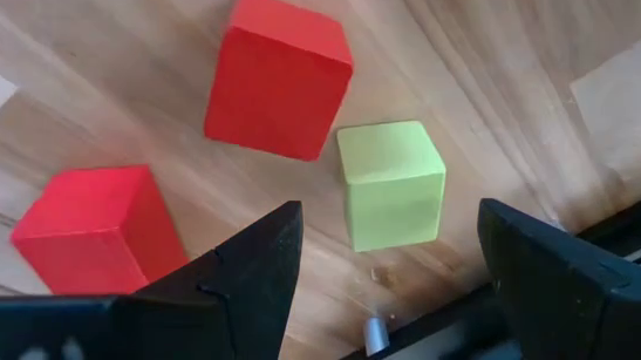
Suppose the picture is reflected across a vertical line. Would the red block at column 285, row 68 then sit to the left or right of the yellow-green block at column 394, row 167?
=> Right
If a pointer moved straight across the picture from right to left, would it pass the red block at column 285, row 68 before the yellow-green block at column 394, row 167?
=> No
Would the red block at column 285, row 68 have a bigger row number than the yellow-green block at column 394, row 167 in an image array where row 0 is the top?
=> No
